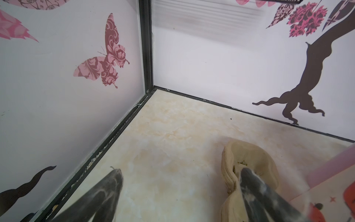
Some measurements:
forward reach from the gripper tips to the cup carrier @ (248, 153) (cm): 15.1
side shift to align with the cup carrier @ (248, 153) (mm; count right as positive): 165
